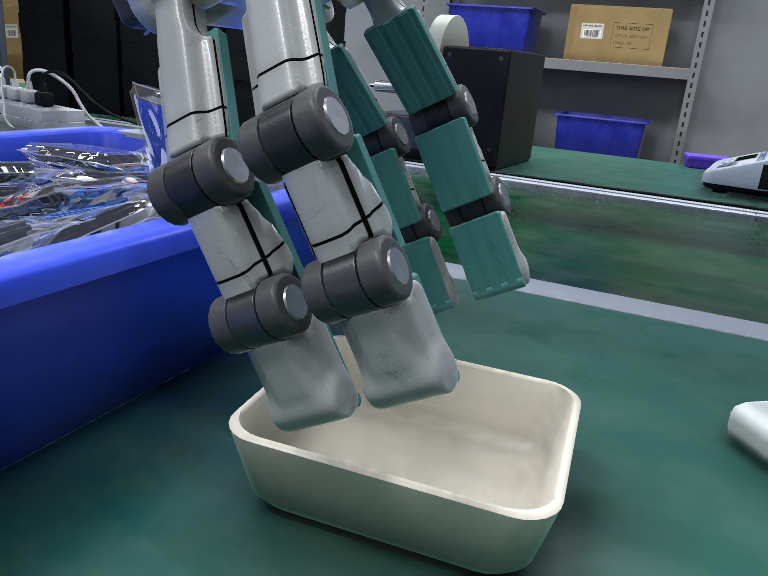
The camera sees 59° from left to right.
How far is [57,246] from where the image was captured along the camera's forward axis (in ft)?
0.67

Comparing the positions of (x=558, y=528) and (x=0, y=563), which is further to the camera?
(x=558, y=528)

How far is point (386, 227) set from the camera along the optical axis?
0.488 feet

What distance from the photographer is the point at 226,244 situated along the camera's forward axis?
0.15 meters

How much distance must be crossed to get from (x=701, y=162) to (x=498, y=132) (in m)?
0.46

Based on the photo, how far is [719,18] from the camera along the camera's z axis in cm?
298.1

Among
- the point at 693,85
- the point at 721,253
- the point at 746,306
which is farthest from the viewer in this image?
the point at 693,85

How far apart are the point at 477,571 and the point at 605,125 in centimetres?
298.4

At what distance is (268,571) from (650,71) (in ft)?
9.61

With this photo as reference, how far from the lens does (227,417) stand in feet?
0.86

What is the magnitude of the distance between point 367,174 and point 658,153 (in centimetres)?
339.7

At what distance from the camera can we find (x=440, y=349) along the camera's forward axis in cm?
15.2

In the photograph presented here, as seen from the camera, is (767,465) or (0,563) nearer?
(0,563)

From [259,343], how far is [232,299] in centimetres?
1.2

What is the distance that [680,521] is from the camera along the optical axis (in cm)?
22.3

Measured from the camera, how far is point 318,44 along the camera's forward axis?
146 millimetres

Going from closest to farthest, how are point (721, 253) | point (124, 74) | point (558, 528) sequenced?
point (558, 528)
point (721, 253)
point (124, 74)

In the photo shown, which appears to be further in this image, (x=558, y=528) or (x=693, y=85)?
(x=693, y=85)

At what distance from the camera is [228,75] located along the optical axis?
0.16 meters

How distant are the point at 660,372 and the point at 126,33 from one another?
3.740 ft

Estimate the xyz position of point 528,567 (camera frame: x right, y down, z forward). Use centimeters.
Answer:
(4.2, 8.1, 19.7)

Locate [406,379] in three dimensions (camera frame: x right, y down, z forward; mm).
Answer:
(5, 20, 151)

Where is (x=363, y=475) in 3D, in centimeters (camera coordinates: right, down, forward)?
(-0.6, 5.1, 18.4)
